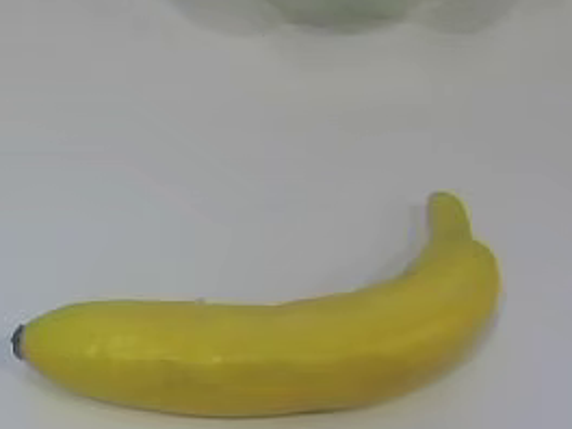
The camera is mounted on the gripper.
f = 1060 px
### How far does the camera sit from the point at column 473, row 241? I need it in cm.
around 43.5 centimeters

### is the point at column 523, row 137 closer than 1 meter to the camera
yes

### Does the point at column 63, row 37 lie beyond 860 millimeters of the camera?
no

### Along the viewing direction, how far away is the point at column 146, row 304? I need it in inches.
around 15.1 inches

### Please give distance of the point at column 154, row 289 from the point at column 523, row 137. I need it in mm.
around 191 millimeters

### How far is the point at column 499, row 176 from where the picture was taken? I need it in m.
around 0.496 meters

